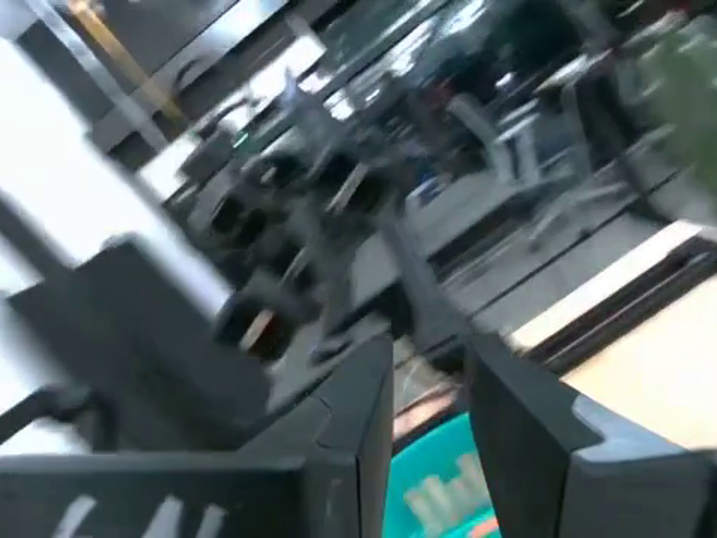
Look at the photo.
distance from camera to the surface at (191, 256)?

roughly 3.74 m

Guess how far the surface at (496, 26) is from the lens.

roughly 3.34 m

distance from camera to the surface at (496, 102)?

roughly 3.44 m

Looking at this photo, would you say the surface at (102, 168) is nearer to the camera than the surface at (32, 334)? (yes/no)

no

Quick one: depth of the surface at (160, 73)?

roughly 3.48 m

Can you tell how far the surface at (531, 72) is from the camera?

roughly 3.39 m

